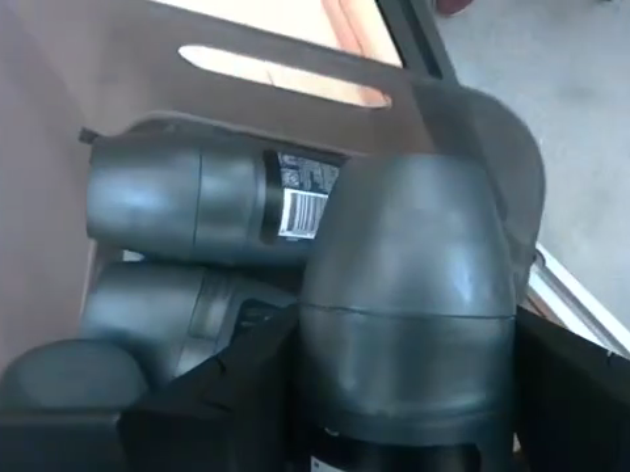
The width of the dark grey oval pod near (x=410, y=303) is 4.5 cm.
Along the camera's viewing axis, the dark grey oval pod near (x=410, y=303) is 7.9 cm out.
